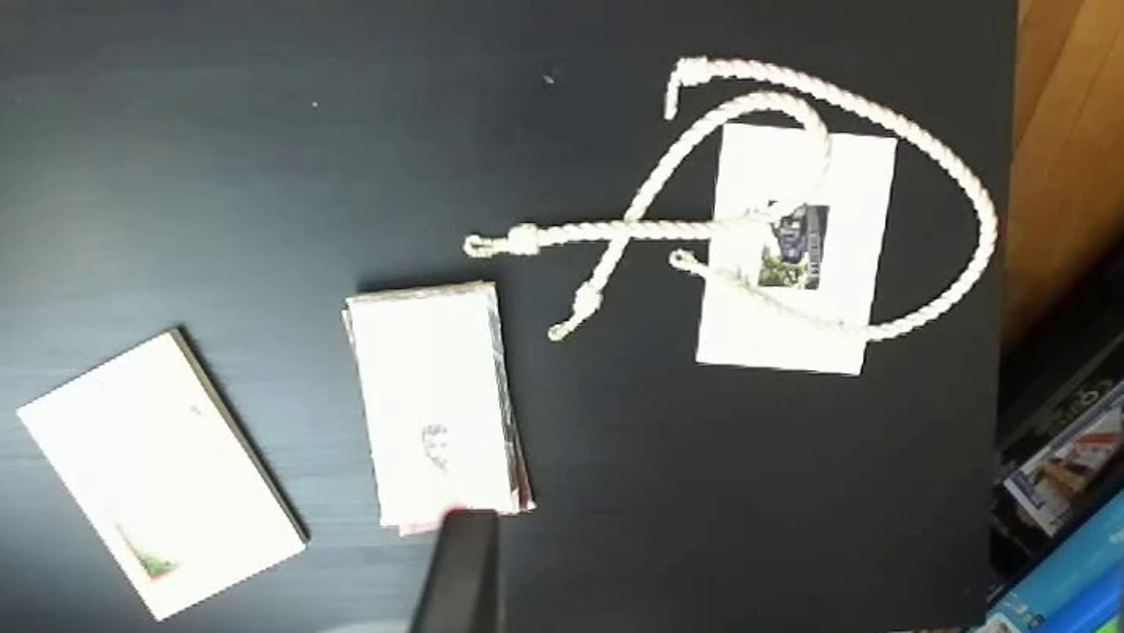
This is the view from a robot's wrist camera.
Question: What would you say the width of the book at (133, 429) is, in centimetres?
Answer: 14.1 cm

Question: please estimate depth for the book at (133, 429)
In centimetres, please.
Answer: 88.3 cm

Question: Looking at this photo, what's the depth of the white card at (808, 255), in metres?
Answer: 0.882 m

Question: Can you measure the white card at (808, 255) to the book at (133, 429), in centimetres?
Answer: 53.0 cm

